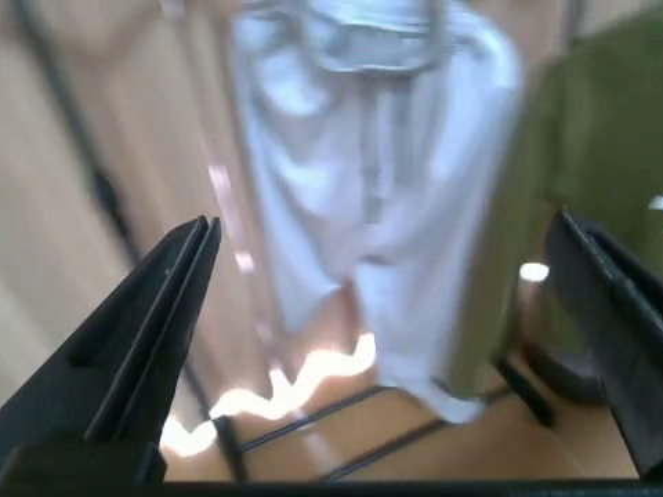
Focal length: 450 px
Work out how far the spot at (x=607, y=352) is from the spot at (x=410, y=405).
[1] 1132 millimetres
[2] 256 millimetres
[3] 2377 millimetres
[4] 539 millimetres
=> [1]
What's the depth of the spot at (x=254, y=441) in this frame?
[1] 1145 millimetres
[2] 2017 millimetres
[3] 649 millimetres
[4] 368 millimetres
=> [1]
Please tell me whether the spot at (x=486, y=312) or the spot at (x=605, y=345) is farther from the camera.
[1] the spot at (x=605, y=345)
[2] the spot at (x=486, y=312)
=> [2]
What's the distance from my viewpoint to the spot at (x=410, y=405)?
[1] 807 millimetres
[2] 1172 millimetres
=> [2]
Which is the more distant of the spot at (x=640, y=202) and the spot at (x=607, y=352)?
[1] the spot at (x=640, y=202)
[2] the spot at (x=607, y=352)
=> [1]
